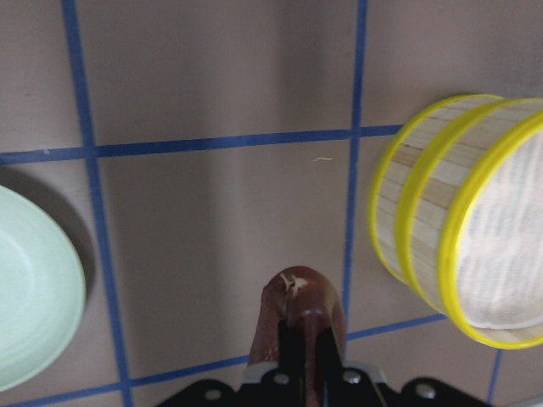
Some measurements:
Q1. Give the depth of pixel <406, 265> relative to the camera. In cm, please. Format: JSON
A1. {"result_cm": 36.5}

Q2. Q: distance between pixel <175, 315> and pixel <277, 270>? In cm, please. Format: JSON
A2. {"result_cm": 11.2}

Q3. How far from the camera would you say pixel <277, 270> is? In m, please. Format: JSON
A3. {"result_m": 0.409}

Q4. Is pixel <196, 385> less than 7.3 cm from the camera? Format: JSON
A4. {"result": false}

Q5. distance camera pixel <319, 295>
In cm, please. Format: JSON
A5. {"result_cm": 14.6}

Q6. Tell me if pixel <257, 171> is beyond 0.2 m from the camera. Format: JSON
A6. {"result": true}

